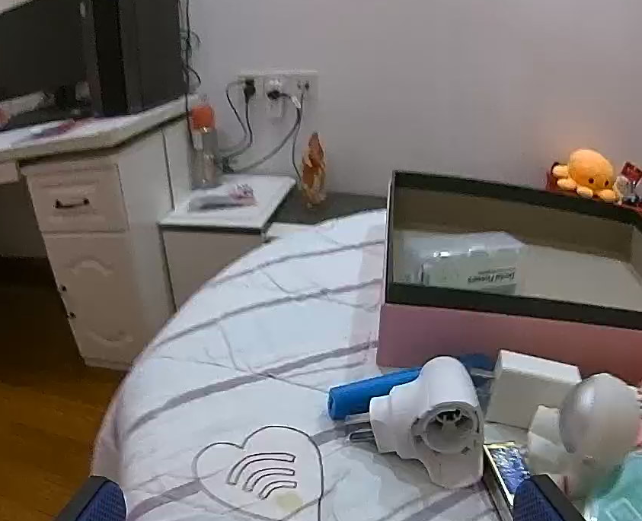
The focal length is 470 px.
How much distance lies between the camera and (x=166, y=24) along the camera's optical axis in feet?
3.949

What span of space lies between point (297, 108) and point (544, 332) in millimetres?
1252

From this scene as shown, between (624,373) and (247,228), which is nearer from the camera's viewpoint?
(624,373)

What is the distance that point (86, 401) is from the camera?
120.7 cm

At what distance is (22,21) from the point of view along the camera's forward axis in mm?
1212

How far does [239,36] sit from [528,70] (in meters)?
0.868

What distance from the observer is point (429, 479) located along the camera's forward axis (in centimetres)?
20.7

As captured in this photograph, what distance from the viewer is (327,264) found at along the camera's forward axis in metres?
0.406

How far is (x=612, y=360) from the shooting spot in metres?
0.261

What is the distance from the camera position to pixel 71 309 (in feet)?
4.039

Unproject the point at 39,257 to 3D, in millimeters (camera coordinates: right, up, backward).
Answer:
(-1286, 63, -1891)

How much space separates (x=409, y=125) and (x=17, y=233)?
1.743 m

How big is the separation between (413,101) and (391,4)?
30.8 cm

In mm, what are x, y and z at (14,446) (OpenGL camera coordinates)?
(-863, -482, -1031)

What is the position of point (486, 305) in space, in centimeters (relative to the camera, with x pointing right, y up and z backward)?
(9.7, -2.4, -26.3)

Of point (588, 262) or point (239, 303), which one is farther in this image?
point (588, 262)

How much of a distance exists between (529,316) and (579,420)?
8.7cm

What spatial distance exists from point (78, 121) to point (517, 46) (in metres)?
1.281

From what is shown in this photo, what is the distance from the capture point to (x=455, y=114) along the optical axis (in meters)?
1.340

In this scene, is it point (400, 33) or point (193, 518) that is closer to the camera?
point (193, 518)

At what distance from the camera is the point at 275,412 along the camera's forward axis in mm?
248

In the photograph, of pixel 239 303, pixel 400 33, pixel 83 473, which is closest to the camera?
pixel 239 303

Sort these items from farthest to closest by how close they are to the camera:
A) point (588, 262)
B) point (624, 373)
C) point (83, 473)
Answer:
point (83, 473) > point (588, 262) > point (624, 373)
